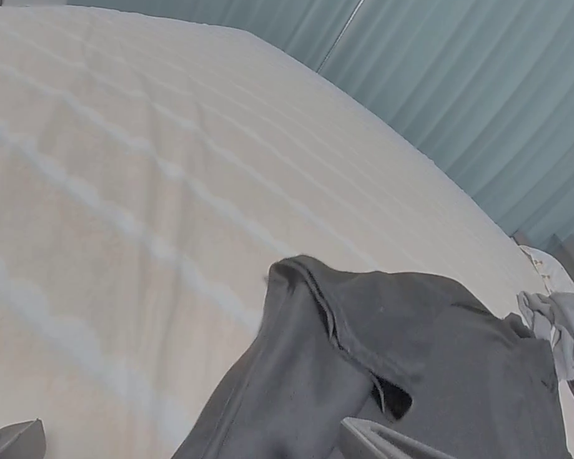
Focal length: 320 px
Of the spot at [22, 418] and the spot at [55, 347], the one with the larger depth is the spot at [55, 347].
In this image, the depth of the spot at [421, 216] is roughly 55.2 centimetres.
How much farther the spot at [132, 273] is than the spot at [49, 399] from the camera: 6.3 centimetres.
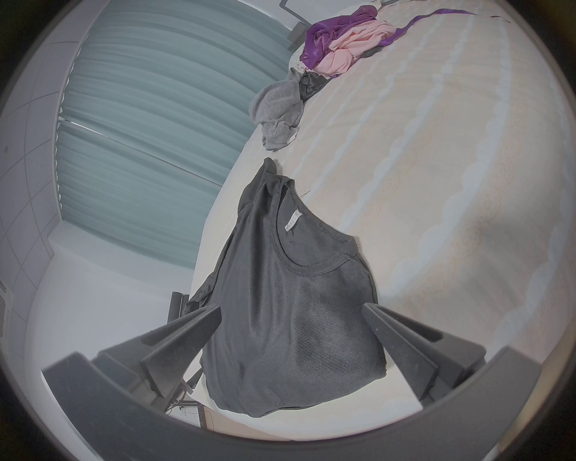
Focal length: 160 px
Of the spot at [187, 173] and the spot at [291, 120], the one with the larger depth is the spot at [187, 173].
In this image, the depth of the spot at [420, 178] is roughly 9.7 centimetres.
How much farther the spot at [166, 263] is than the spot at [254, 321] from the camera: 188.9 centimetres.
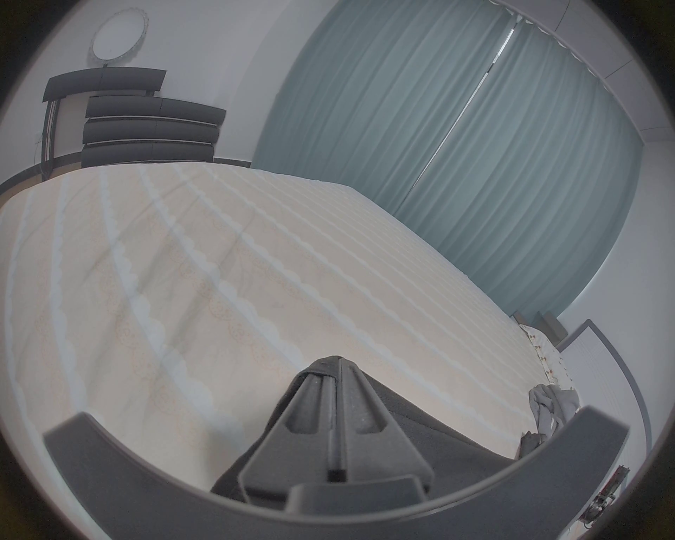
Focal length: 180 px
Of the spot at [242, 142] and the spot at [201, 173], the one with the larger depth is the spot at [242, 142].
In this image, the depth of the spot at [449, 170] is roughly 104.3 centimetres.
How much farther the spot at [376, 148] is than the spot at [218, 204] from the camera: 94.8 centimetres.
